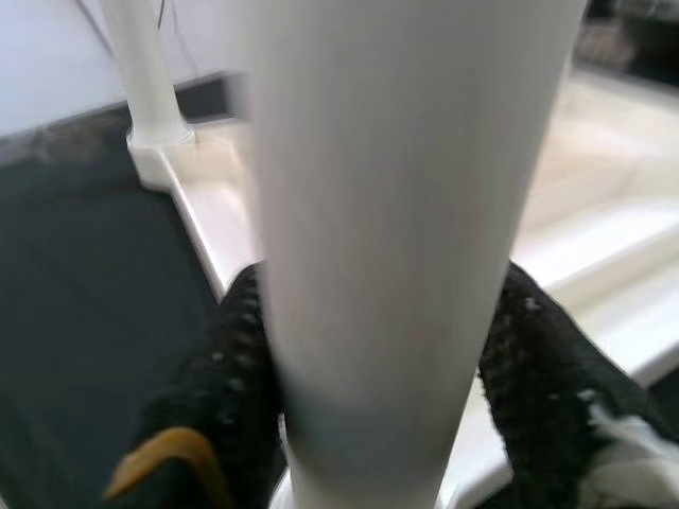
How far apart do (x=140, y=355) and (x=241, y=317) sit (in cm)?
18.2

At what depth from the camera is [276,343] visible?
0.208 feet

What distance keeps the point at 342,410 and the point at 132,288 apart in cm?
23.1

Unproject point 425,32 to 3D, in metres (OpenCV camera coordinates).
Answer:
(0.010, -0.024, 0.047)

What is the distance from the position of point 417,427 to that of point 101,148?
16.95 inches

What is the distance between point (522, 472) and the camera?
0.065 metres

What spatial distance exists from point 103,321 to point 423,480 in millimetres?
216

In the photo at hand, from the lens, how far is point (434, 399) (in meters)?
0.063

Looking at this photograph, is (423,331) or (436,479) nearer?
(423,331)

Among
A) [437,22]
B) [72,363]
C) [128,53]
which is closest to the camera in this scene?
[437,22]

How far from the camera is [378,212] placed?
0.052m

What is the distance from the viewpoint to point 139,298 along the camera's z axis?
0.252 m

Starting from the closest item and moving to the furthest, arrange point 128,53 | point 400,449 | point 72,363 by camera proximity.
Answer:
1. point 400,449
2. point 72,363
3. point 128,53

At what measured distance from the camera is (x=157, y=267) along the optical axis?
0.273 meters

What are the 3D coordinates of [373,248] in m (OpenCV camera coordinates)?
(0.004, 0.000, 0.052)

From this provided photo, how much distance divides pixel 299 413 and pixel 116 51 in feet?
1.253

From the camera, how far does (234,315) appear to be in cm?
6.5

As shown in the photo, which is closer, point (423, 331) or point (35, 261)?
point (423, 331)

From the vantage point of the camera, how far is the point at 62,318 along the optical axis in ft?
0.777

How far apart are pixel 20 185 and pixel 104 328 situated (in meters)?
0.200

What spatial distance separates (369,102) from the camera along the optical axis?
51mm

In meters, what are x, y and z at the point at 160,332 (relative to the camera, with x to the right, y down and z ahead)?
(-0.096, 0.045, 0.232)
